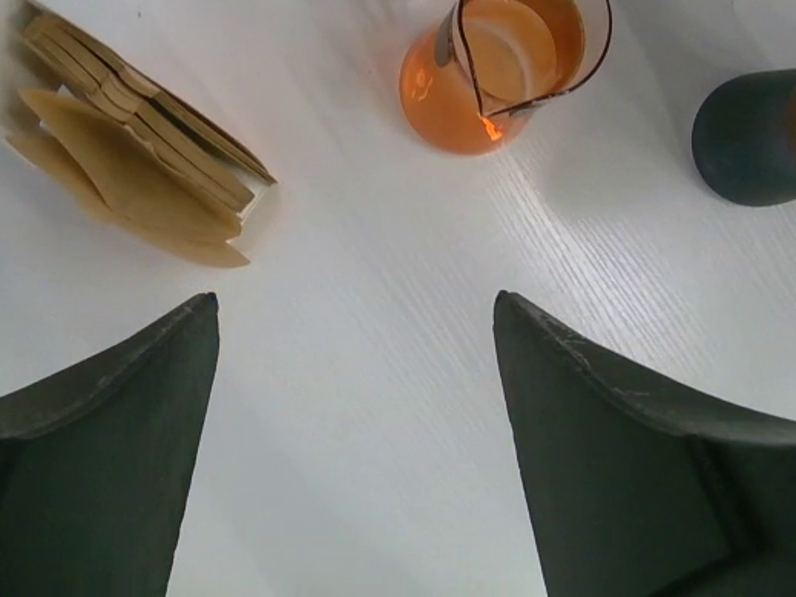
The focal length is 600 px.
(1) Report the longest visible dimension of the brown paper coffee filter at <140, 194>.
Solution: About 10.7 cm
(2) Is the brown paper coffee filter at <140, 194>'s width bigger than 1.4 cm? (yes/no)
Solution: Yes
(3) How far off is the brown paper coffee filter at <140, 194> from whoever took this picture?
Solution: About 30.1 cm
